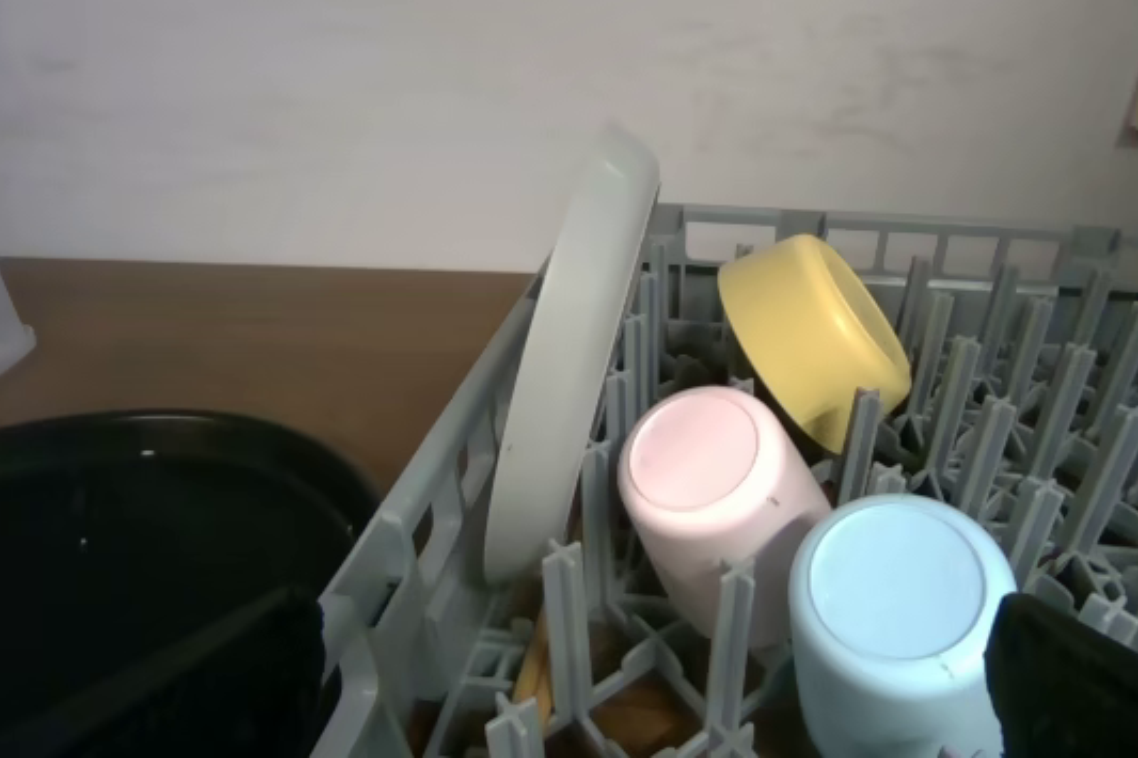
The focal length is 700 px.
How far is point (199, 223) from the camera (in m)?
0.615
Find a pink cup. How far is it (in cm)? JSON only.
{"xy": [712, 483], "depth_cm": 22.0}
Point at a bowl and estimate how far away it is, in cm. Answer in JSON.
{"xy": [816, 329], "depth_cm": 32.8}
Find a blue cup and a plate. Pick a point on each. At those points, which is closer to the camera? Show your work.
Blue cup: at (891, 598), depth: about 18.3 cm
Plate: at (573, 351), depth: about 21.0 cm
Comparison: 18.3 < 21.0
Closer to the camera: blue cup
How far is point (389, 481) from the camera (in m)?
0.391
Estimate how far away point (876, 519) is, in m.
0.199
